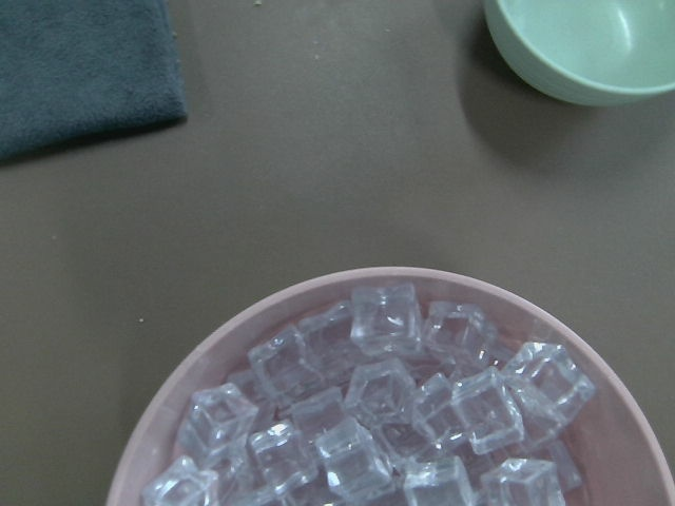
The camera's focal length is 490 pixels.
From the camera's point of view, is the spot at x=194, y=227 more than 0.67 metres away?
Nope.

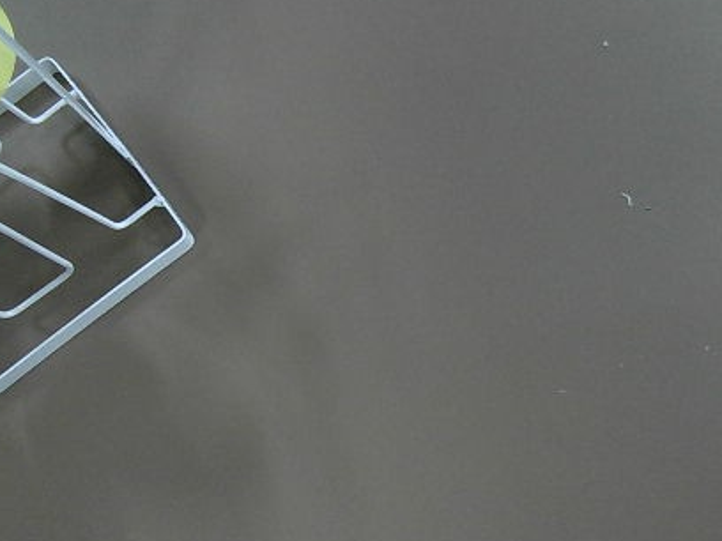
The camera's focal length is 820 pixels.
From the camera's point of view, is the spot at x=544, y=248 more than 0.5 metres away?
Nope.

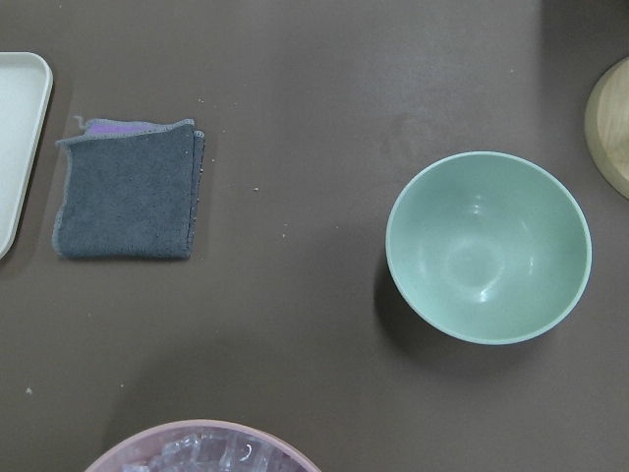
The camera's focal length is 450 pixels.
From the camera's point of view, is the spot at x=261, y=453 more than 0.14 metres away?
Yep.

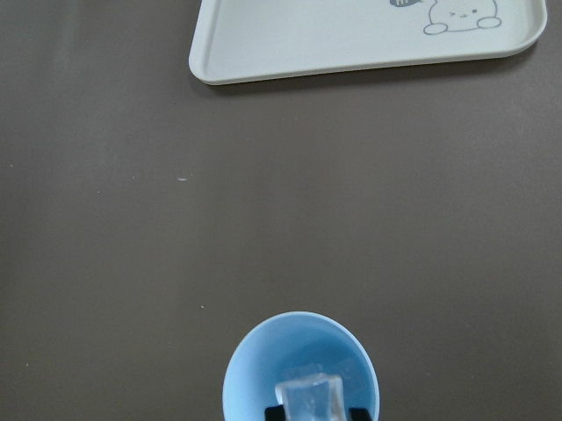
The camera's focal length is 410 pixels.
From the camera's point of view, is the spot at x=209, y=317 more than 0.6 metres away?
Nope.

